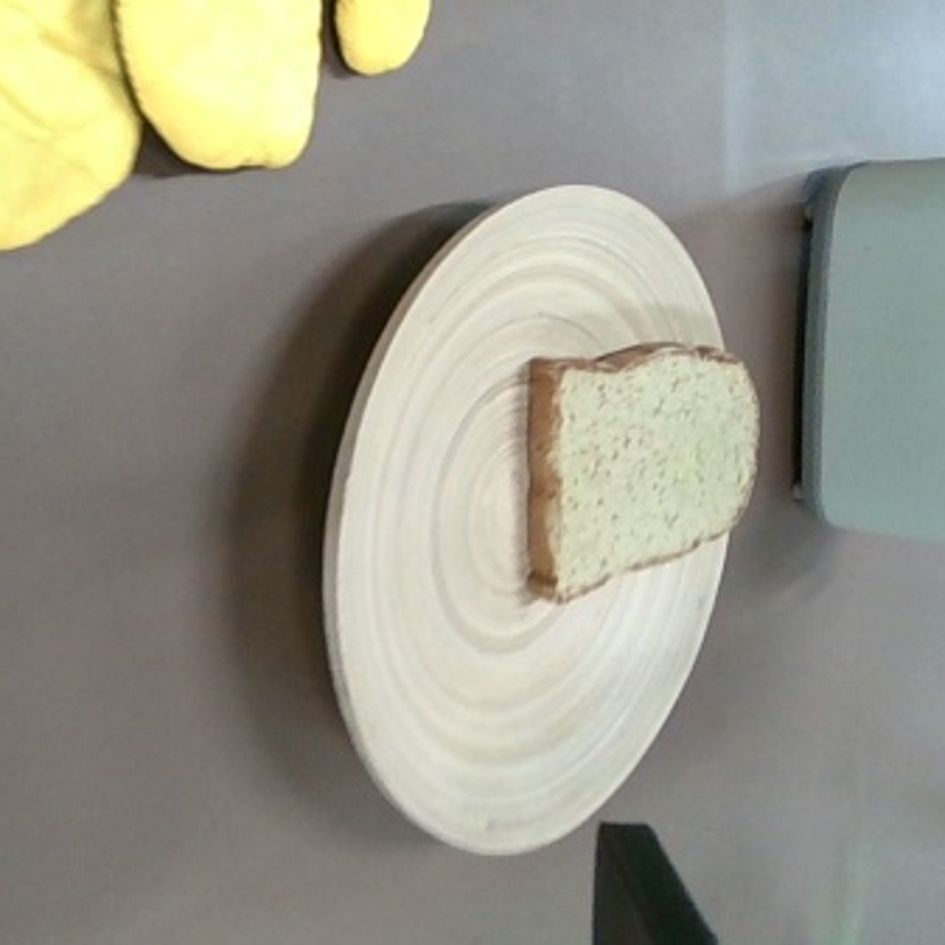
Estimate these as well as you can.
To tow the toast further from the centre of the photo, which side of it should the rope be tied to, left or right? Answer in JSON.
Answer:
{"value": "right"}
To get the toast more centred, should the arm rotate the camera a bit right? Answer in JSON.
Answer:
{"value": "yes"}
